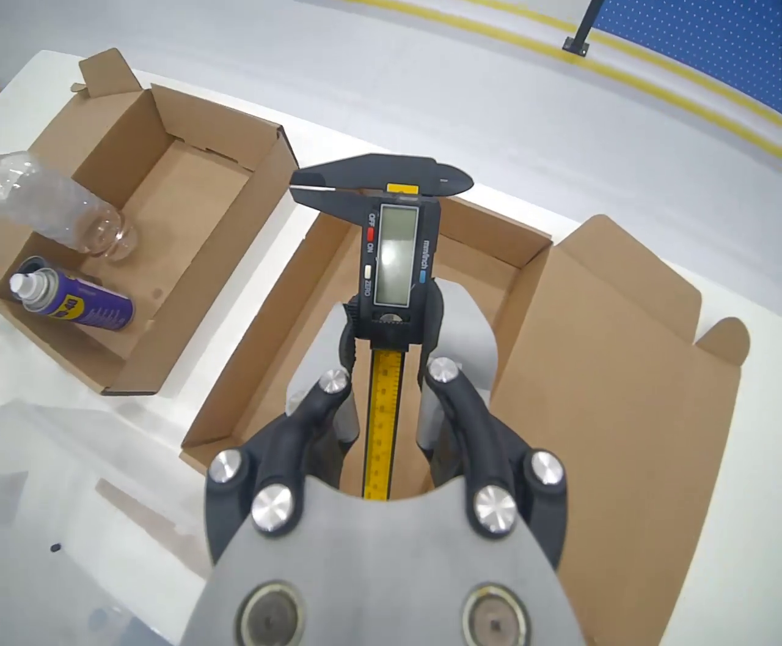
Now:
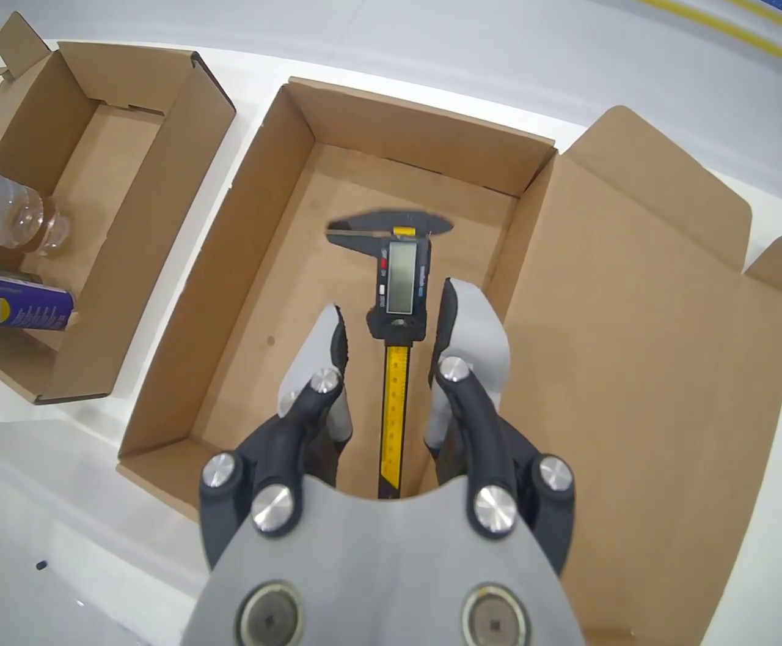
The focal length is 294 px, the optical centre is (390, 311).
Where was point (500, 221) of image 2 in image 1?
[505, 286]
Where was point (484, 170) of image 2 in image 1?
[496, 246]
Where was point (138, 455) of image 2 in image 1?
[194, 446]
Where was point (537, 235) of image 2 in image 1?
[534, 304]
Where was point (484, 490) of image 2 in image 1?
on the gripper
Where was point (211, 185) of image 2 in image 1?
[272, 226]
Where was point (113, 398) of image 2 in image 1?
[159, 397]
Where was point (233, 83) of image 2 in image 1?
[298, 146]
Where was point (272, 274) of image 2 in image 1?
[317, 307]
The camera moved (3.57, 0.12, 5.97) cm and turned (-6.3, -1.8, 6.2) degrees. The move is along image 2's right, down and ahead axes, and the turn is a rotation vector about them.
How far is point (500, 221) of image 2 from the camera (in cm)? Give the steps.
Match in image 1: (505, 286)
Lens distortion: small
Corrected for the turn = (505, 286) rotated by (6.3, 1.8, -6.2) degrees = (513, 239)
Parallax in y = 239 − 221 = 18 px
Pixels from centre = 239 − 311 = -72 px
Depth = (focal length × move down − pixels from centre × move ahead) ÷ parallax = (294 × 0.12 − (-72) × 5.97) ÷ 18 = (35.28 − (-429.84)) ÷ 18 = 465.12 ÷ 18 = 25.8 cm
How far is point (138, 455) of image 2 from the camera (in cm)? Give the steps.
Match in image 1: (194, 446)
Lens distortion: too large to triangulate
Estimated depth ≈ 20.3 cm
